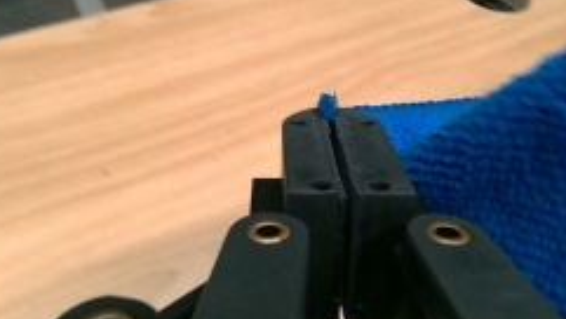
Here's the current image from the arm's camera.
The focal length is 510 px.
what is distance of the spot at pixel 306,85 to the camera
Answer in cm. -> ~26.9 cm
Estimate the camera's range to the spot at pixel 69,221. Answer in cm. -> ~20.6 cm
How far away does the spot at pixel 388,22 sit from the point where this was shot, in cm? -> ~31.3 cm
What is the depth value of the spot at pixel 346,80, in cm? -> ~27.4 cm
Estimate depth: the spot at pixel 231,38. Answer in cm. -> ~29.0 cm
